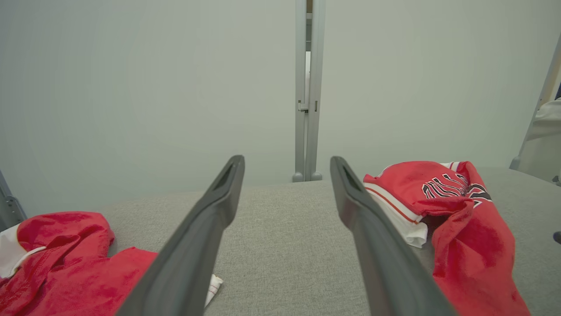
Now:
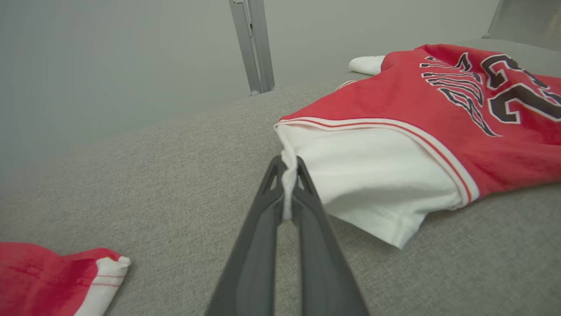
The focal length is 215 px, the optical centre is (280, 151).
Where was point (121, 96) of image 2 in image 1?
[200, 157]
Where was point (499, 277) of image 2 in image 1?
out of view
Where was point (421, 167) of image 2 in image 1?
hidden
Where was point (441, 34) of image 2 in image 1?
[470, 152]
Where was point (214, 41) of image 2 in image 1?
[277, 132]
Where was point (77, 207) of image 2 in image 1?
hidden
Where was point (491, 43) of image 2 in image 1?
[506, 174]
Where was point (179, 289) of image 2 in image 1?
[249, 306]
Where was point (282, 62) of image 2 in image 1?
[325, 154]
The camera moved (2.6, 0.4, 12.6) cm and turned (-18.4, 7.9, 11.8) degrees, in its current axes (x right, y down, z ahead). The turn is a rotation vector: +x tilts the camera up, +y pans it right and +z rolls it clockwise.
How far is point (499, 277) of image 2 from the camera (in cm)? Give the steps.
Same point in image 1: out of view, so can't triangulate
Estimated depth ≈ 11.9 cm
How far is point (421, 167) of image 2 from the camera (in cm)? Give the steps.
Same point in image 1: hidden, so can't triangulate
Estimated depth ≈ 13.4 cm
